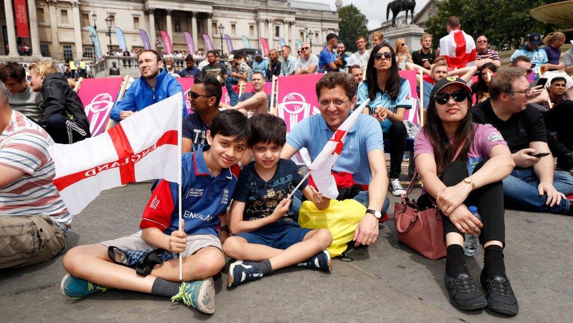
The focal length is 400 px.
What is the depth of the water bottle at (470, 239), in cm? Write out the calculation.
Opposite edges: (472, 205), (471, 256)
Actual span ≈ 34.3 cm
Span in pixels = √((472 − 471)² + (256 − 205)²) = 51 px
Depth = focal length × actual span / span in pixels = 400 × 34.3 / 51 = 269.0 cm
